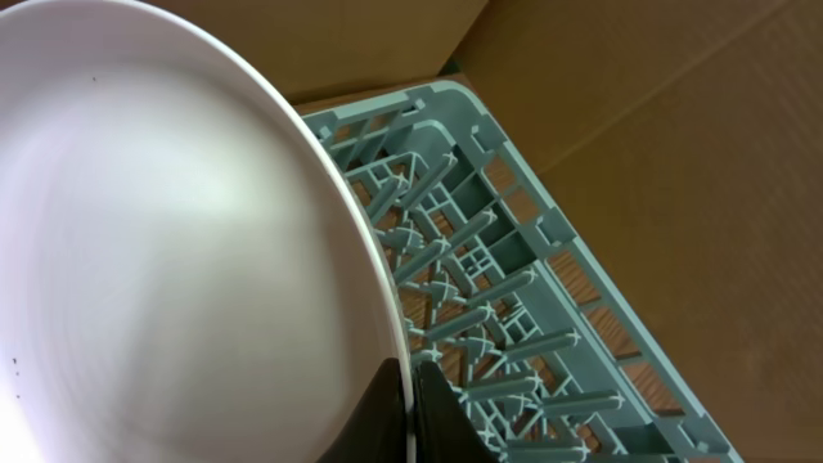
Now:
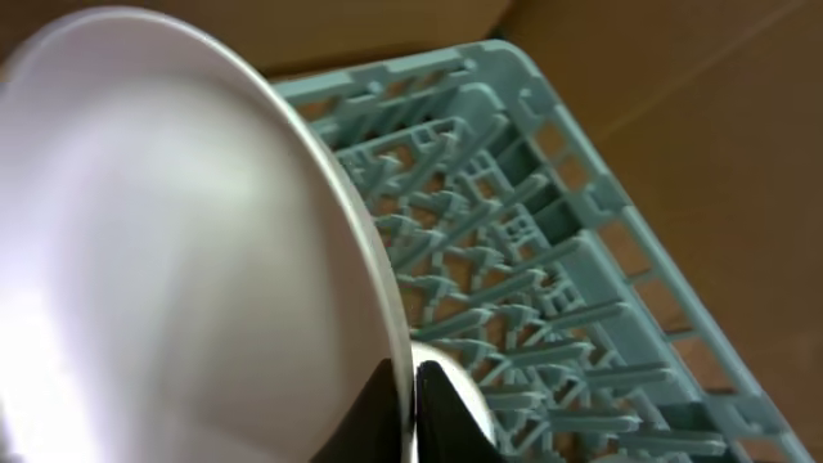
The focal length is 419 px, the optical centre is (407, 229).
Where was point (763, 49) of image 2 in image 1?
[691, 89]
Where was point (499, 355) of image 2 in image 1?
[457, 389]
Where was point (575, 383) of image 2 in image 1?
[533, 412]
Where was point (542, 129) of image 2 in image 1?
[492, 164]
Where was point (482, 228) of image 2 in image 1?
[439, 261]
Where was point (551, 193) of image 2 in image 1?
[506, 224]
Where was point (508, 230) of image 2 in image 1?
[464, 263]
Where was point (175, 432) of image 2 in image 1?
out of view
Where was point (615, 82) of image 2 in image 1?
[563, 116]
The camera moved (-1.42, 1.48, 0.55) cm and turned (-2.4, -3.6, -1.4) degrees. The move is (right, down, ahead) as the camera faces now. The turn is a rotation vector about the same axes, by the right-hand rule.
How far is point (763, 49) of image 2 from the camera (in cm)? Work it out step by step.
Same point in image 1: (691, 89)
Lens distortion: small
With the camera's turn undone = (691, 89) rotated by (2.4, 3.6, 1.4) degrees = (740, 70)
Parallax in x = 740 − 763 = -23 px
Pixels from centre = 740 − 407 = 333 px
Depth = (focal length × move right − pixels from centre × move ahead) / parallax = (419 × (-1.42) − 333 × 0.55) / (-23) = (-594.98 − 183.15) / (-23) = -778.13 / (-23) = 33.8 cm
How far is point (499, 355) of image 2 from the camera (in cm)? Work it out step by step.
Same point in image 1: (457, 389)
Lens distortion: small
With the camera's turn undone = (457, 389) rotated by (2.4, 3.6, 1.4) degrees = (479, 372)
Parallax in x = 479 − 499 = -20 px
Pixels from centre = 479 − 407 = 72 px
Depth = (focal length × move right − pixels from centre × move ahead) / parallax = (419 × (-1.42) − 72 × 0.55) / (-20) = (-594.98 − 39.6) / (-20) = -634.58 / (-20) = 31.7 cm
